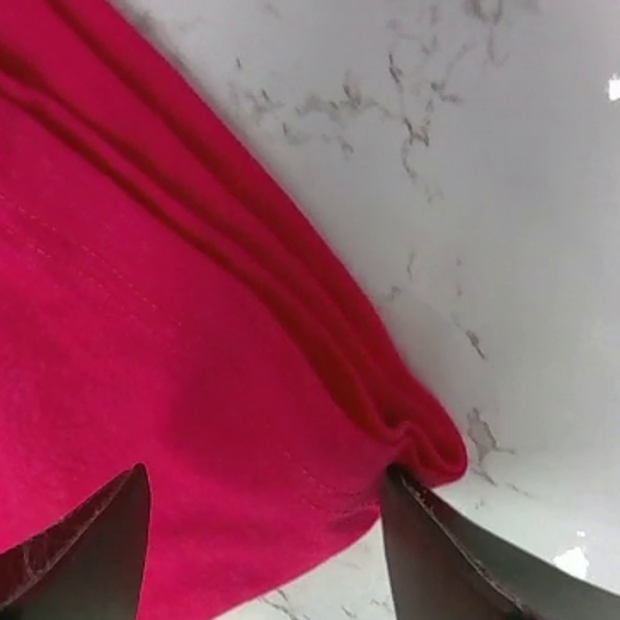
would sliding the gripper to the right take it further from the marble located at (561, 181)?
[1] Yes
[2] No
[2]
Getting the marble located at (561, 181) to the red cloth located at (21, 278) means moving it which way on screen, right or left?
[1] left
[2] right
[1]
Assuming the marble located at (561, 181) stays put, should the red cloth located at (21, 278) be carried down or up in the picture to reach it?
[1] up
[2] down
[1]
